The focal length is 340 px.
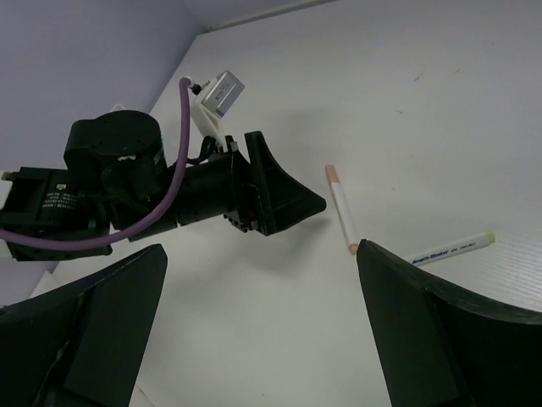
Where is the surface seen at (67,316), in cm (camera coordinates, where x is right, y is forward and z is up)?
(-4.9, 7.8, -2.6)

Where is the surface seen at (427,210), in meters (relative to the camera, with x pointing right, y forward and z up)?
(0.153, 0.330, -0.005)

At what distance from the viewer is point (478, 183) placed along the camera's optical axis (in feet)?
1.027

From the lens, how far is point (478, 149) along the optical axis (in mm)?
327

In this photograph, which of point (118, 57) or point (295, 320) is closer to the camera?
point (295, 320)

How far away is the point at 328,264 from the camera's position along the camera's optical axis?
1.197 ft

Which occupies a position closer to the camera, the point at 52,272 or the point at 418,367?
the point at 418,367

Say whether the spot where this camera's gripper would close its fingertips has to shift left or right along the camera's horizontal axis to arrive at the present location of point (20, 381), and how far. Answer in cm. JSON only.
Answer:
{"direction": "left", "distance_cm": 4.4}

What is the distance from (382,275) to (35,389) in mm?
100

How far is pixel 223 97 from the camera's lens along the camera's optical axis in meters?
0.304

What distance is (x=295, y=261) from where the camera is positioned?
0.391m

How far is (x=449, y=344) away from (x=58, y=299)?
94 millimetres

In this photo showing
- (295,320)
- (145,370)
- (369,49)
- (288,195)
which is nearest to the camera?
(288,195)

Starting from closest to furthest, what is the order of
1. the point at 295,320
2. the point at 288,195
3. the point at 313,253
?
1. the point at 288,195
2. the point at 295,320
3. the point at 313,253

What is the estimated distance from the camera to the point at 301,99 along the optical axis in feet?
1.693

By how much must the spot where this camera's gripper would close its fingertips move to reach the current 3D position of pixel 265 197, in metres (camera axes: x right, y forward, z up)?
(-0.001, 0.164, 0.027)

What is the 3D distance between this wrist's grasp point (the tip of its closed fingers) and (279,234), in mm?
274

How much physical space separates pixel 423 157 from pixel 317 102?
0.635 ft

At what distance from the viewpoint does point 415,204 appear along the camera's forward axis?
0.339 m

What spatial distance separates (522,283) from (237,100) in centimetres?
51.3

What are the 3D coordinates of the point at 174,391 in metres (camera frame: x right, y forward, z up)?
(-0.119, 0.405, -0.226)

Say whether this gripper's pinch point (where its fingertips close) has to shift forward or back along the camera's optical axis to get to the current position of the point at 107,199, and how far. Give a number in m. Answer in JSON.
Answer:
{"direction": "forward", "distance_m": 0.116}

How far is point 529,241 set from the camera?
27.1cm

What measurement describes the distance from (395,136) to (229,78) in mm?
204

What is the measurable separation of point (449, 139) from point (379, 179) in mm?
81

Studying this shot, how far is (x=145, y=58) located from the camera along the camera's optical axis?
0.810 meters

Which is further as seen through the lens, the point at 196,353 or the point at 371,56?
the point at 371,56
